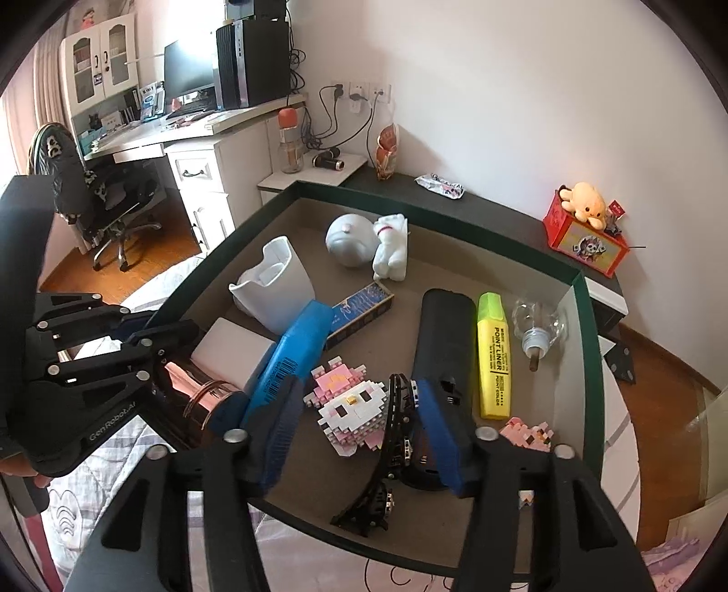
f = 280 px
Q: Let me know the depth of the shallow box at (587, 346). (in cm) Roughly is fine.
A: 15cm
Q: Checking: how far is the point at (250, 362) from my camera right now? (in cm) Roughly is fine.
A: 16cm
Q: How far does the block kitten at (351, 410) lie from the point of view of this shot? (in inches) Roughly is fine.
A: 6in
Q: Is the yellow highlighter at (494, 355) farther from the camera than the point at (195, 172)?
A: nope
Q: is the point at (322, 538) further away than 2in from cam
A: yep
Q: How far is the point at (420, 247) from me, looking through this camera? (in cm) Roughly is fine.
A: 25cm
